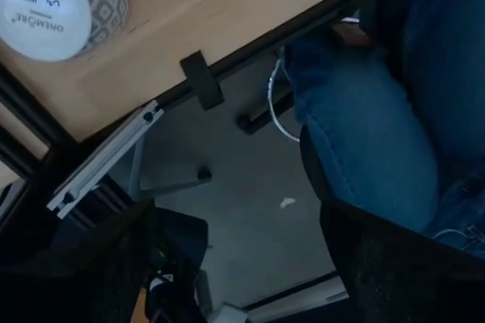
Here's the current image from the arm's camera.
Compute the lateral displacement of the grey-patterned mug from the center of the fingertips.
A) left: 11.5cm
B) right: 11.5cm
A)
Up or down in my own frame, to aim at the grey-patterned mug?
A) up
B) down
A)
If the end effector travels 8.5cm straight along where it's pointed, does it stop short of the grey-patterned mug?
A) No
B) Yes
B)
